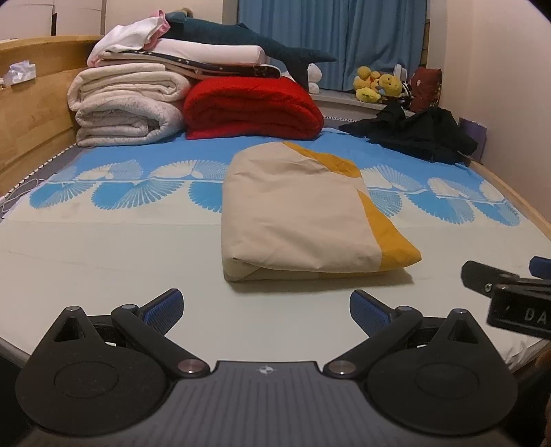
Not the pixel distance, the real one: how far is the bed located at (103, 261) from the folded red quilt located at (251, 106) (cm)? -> 79.3
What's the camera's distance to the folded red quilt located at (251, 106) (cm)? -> 92.7
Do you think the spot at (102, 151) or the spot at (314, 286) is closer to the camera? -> spot at (314, 286)
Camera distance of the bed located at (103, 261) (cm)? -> 40.0
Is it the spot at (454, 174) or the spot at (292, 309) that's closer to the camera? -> spot at (292, 309)
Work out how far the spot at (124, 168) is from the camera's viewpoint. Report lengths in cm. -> 75.3
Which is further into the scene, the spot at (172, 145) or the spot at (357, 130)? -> spot at (357, 130)
